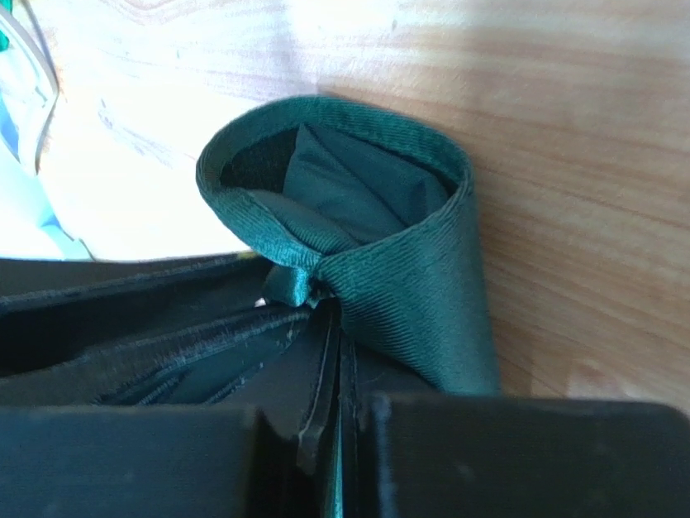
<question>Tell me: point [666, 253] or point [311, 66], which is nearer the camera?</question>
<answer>point [666, 253]</answer>
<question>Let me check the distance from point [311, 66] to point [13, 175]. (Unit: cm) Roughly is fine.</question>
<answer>Roughly 70 cm in a straight line.</answer>
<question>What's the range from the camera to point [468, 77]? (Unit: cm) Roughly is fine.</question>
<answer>Maybe 9 cm.</answer>
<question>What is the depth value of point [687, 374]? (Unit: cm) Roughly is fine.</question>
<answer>Somewhere near 9 cm.</answer>
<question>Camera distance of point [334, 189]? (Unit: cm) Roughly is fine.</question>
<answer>Depth: 12 cm.</answer>
